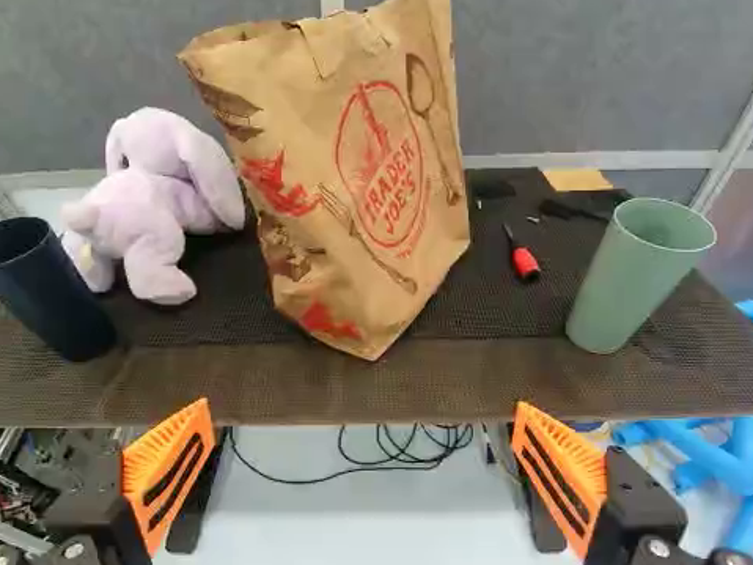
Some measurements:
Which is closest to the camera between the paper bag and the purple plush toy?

paper bag

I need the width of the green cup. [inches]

3.6

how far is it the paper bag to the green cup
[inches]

12.4

